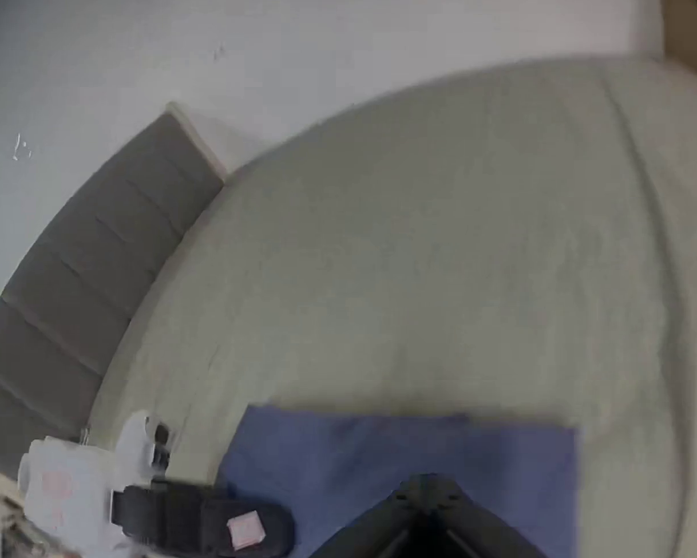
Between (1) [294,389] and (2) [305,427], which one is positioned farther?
(1) [294,389]

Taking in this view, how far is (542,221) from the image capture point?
276 mm

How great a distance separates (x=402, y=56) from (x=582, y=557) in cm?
105.2

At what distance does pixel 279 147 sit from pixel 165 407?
36.07 inches

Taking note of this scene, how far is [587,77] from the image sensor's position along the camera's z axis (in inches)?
19.74

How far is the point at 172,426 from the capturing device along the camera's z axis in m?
0.359

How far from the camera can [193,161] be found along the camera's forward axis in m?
1.058

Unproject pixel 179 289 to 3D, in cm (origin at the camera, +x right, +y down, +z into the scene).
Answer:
(-36.1, 0.8, 64.6)

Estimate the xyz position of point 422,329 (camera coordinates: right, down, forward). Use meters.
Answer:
(0.061, 0.041, 0.261)

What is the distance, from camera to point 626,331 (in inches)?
6.58

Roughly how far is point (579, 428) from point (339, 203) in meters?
0.436

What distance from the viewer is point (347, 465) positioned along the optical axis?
0.198 m

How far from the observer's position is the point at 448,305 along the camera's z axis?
0.264 meters

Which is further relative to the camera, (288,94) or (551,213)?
(288,94)

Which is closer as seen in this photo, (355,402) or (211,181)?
(355,402)

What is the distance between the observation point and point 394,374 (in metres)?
0.246

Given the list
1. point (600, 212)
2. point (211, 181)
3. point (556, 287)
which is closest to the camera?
point (556, 287)

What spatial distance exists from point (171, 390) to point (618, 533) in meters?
0.518

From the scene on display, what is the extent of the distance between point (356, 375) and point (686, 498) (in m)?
0.261

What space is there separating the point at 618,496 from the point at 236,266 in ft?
1.860

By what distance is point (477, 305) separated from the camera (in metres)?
0.249

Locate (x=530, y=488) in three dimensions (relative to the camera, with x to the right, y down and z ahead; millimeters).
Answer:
(98, 116, 134)

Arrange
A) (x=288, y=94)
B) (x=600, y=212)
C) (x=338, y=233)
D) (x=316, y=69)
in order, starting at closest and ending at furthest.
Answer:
1. (x=600, y=212)
2. (x=338, y=233)
3. (x=316, y=69)
4. (x=288, y=94)
